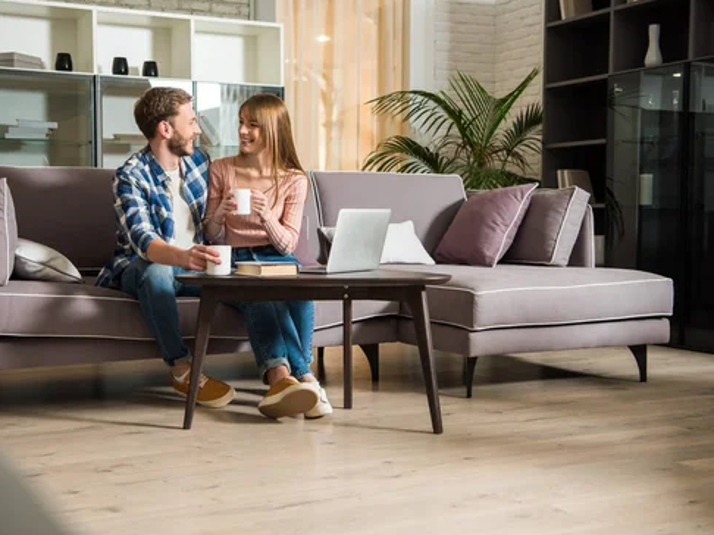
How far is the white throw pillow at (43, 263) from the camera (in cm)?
311.5
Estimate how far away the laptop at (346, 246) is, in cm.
285.4
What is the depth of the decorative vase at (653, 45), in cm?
495.7
